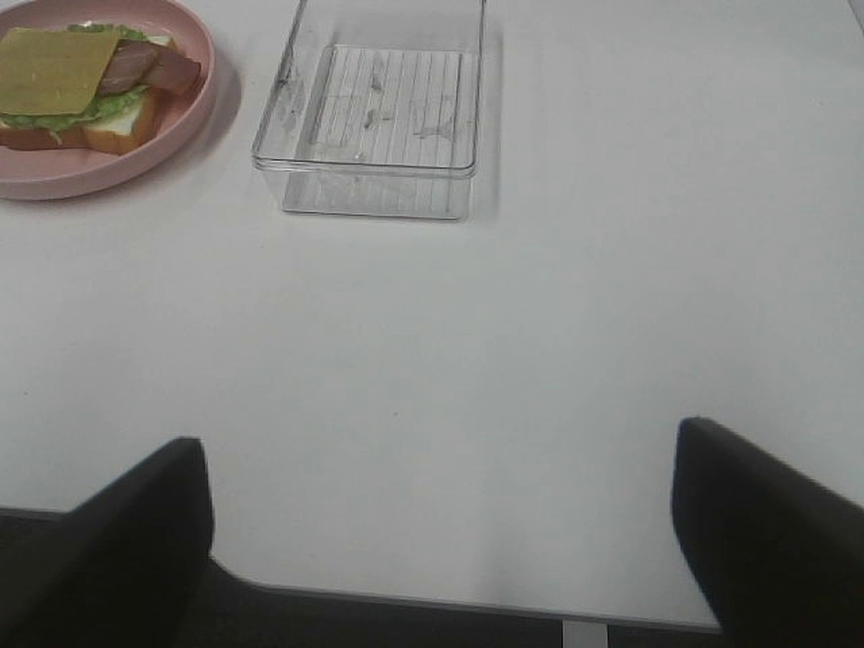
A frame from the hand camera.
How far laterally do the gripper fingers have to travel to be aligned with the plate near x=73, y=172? Left: 22.6 centimetres.
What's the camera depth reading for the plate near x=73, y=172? Roughly 44.3 centimetres.
